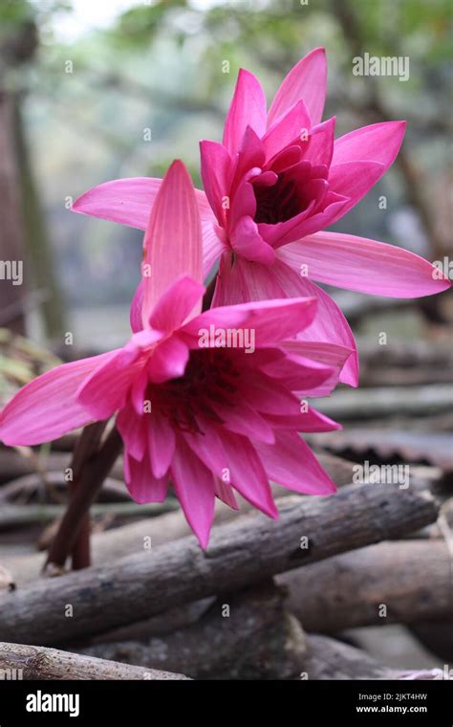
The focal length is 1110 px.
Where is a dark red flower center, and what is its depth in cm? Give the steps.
Position in the image: (197, 389)
Endpoints: (163, 415), (231, 362)
Span in the image = √((231 − 163)² + (415 − 362)²) = 86 px
Actual span ≈ 3.1 cm
Depth = focal length × actual span ÷ span in the image = 1110 × 3.1 ÷ 86 = 40.0 cm
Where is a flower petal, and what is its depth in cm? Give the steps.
Position in the image: (172, 237)
Endpoints: (145, 325), (182, 163)
Span in the image = √((182 − 145)² + (325 − 163)²) = 166 px
Actual span ≈ 5.9 cm
Depth = focal length × actual span ÷ span in the image = 1110 × 5.9 ÷ 166 = 39.5 cm
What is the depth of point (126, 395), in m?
0.384
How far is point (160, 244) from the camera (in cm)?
39.3
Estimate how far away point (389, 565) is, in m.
0.581
